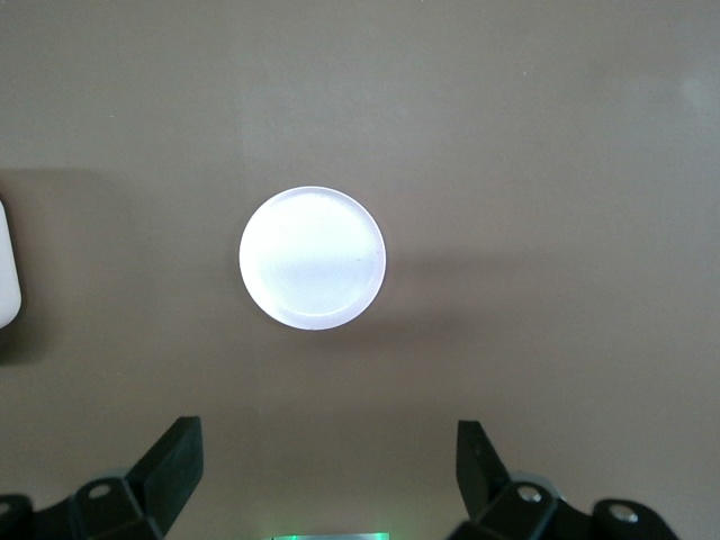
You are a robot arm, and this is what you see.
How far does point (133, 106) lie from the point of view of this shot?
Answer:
Depth: 0.527 m.
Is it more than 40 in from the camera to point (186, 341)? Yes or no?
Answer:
No
